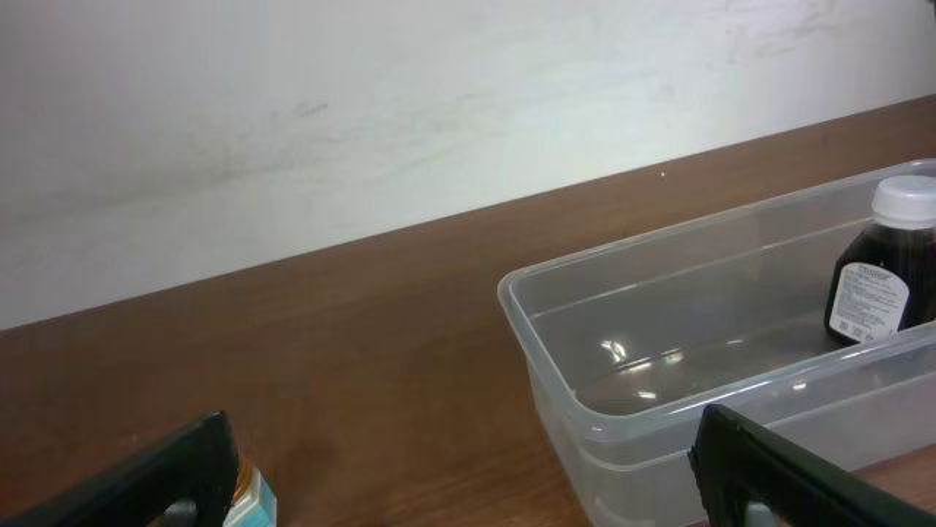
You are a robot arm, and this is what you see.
[request] The white cap is on the left or the right of the end effector?
[reply] right
[request] What's the forward offset of the white cap from the fingertips along the tool axis (centimeters)?
[reply] 17.8cm
